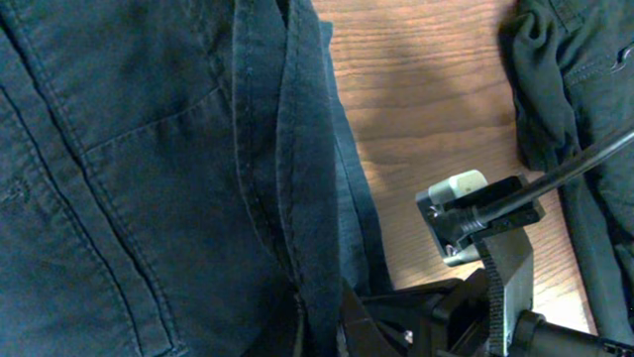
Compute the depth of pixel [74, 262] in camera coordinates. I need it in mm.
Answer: 162 millimeters
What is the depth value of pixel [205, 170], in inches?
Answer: 7.6 inches
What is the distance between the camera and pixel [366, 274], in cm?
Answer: 22.6 centimeters
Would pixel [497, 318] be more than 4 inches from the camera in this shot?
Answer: yes
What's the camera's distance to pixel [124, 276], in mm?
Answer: 171 millimeters
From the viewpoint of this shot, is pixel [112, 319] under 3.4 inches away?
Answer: no
